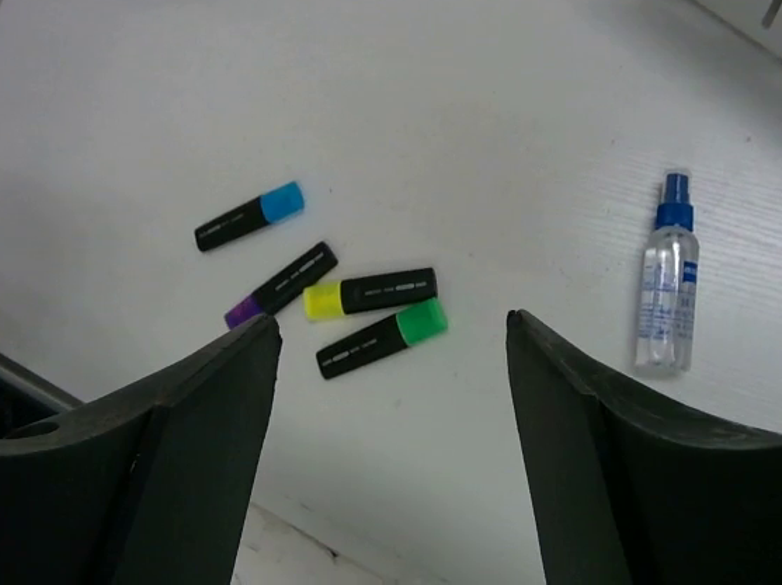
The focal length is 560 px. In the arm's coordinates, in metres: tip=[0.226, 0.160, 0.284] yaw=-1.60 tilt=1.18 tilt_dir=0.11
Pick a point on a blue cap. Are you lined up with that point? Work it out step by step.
Blue cap: at (282, 202)
Spot straight below the gripper: (523, 378)
Gap right in the picture ≈ -0.183 m
Gap up in the picture ≈ 0.145 m
Picture right, in the arm's axes = (cos(yaw), sin(yaw)) = (cos(-1.60), sin(-1.60)) = (-0.029, -1.000)
Picture up, in the arm's axes = (-sin(yaw), cos(yaw)) = (1.000, -0.029)
Move = gap right × picture right + gap up × picture up = -0.183 × (-0.029, -1.000) + 0.145 × (1.000, -0.029) = (0.150, 0.179) m
Goal = tip + move = (0.226, 0.160) + (0.150, 0.179) = (0.376, 0.339) m
Length of the move = √(0.150² + 0.179²) = 0.234 m
Lined up (within 0.02 m)? 0.234 ≥ 0.02, so no
